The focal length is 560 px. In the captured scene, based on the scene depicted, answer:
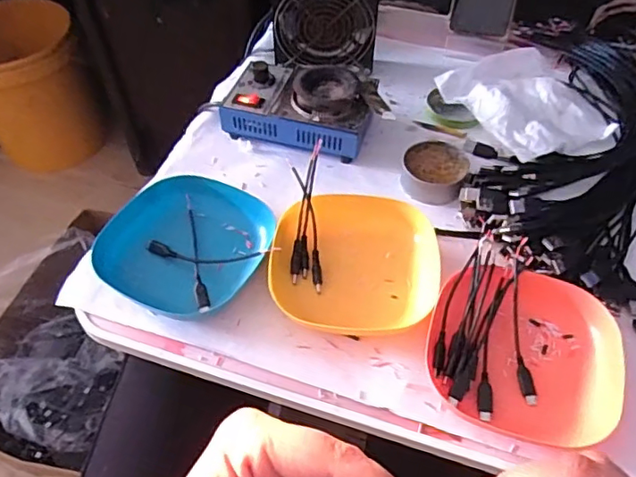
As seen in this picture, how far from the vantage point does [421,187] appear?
55.3cm

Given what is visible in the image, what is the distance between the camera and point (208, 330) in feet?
1.490

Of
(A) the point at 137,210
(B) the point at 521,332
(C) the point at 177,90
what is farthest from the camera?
(C) the point at 177,90

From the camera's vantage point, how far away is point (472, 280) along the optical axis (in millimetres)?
451

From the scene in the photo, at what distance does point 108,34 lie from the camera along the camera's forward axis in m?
1.078

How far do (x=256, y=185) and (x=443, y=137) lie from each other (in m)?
0.212

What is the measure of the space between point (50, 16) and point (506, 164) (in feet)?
3.225

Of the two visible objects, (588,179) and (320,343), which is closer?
(320,343)

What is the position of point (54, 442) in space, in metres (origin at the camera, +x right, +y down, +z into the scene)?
(-0.338, 0.262, 0.714)

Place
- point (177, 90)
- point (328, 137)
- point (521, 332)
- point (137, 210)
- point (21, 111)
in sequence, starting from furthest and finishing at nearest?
1. point (21, 111)
2. point (177, 90)
3. point (328, 137)
4. point (137, 210)
5. point (521, 332)

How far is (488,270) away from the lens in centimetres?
45.5

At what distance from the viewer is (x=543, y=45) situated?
2.325 feet

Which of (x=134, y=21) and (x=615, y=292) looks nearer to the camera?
(x=615, y=292)

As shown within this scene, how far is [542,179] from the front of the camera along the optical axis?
0.544 meters

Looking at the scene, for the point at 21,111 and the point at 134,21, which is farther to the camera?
the point at 21,111

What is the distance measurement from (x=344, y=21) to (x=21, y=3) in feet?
2.584

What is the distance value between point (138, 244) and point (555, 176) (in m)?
0.401

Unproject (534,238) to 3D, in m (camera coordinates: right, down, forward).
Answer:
(0.183, 0.000, 0.469)

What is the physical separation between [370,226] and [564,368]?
0.198 meters

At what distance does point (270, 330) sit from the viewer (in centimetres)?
45.5

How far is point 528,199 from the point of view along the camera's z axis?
1.650ft

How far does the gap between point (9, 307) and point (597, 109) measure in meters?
0.827

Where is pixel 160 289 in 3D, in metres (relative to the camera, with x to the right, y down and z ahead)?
(-0.132, 0.043, 0.466)
